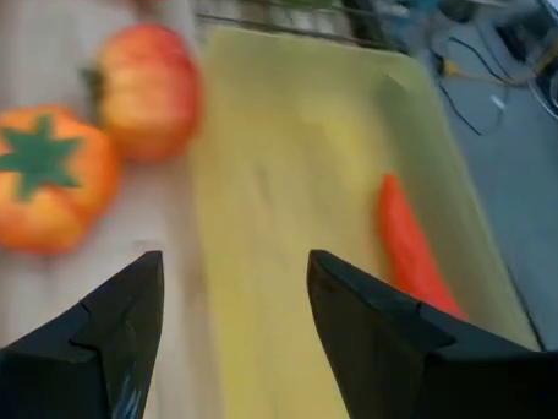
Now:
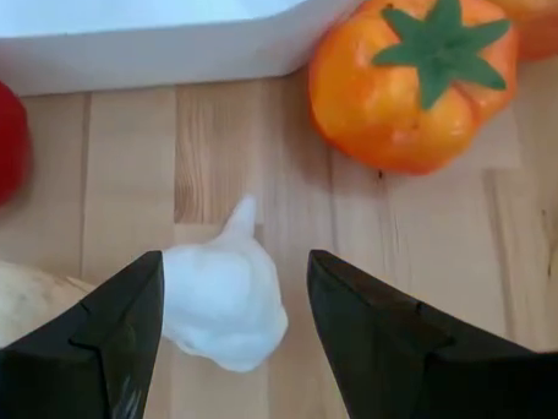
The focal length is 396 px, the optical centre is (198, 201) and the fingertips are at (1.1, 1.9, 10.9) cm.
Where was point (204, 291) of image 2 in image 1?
out of view
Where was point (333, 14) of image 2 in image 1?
out of view
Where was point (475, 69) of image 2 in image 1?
[56, 173]
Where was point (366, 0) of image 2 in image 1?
out of view
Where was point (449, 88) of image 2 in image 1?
[41, 188]
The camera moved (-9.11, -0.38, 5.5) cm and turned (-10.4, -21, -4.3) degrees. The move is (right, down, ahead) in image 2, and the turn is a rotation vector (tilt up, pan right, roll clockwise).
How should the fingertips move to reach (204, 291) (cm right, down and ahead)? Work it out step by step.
Same point in image 1: out of view, so can't triangulate
Depth by eye ≈ 14.1 cm
Right of the camera = (x - centre x) * depth / focal length = (204 - 198) * 14.1 / 396 = 0.2 cm
Down from the camera = (y - centre y) * depth / focal length = (291 - 201) * 14.1 / 396 = 3.2 cm
Offset = (right, down, depth) - fingertips = (0.2, 3.2, 14.1) - (1.1, 1.9, 10.9) = (-0.9, 1.3, 3.2) cm
Would closing now pinch that exact spot? no
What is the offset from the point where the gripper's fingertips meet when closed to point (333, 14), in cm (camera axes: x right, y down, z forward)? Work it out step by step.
Same point in image 1: out of view, so can't triangulate
Depth by eye ≈ 15.0 cm
Right of the camera = (x - centre x) * depth / focal length = (333 - 198) * 15.0 / 396 = 5.1 cm
Down from the camera = (y - centre y) * depth / focal length = (14 - 201) * 15.0 / 396 = -7.1 cm
Offset = (right, down, depth) - fingertips = (5.1, -7.1, 15.0) - (1.1, 1.9, 10.9) = (4.0, -9.0, 4.1) cm
Would closing now pinch that exact spot? no
